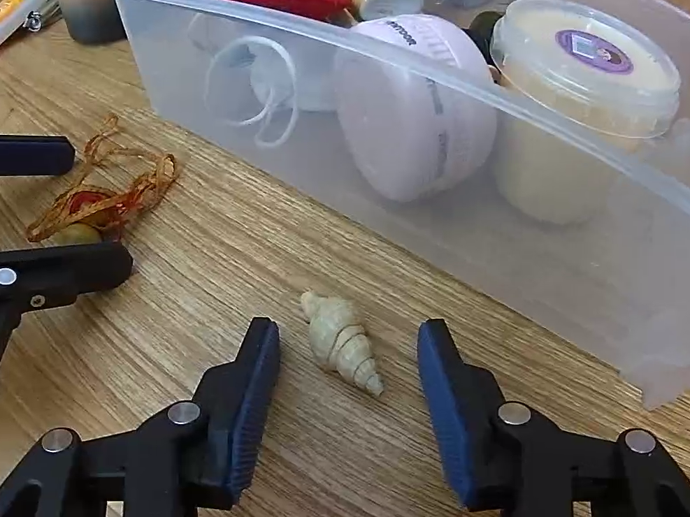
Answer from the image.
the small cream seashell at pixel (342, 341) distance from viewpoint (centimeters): 11.6
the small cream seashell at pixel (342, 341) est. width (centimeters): 1.7
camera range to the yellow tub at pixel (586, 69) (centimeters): 11.0
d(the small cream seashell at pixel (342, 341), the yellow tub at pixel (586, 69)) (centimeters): 10.8
